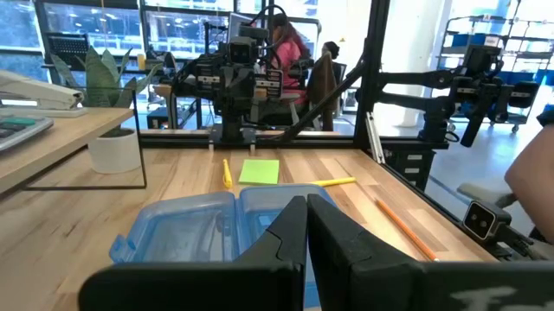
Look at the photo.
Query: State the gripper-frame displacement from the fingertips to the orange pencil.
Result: The move is 188 mm to the right, 195 mm down and 239 mm forward.
